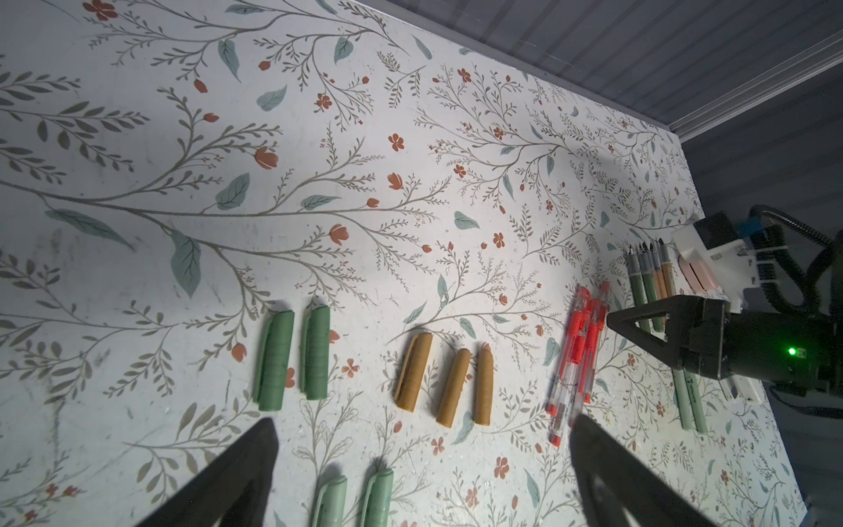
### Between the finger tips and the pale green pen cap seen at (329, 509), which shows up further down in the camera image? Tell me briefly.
In the camera image, the pale green pen cap seen at (329, 509) appears further down.

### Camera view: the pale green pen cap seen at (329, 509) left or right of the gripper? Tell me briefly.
Hmm, left.

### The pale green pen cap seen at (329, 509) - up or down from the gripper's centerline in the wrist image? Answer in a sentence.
It's down.

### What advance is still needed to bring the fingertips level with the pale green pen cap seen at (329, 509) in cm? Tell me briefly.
The pale green pen cap seen at (329, 509): 3.7 cm.

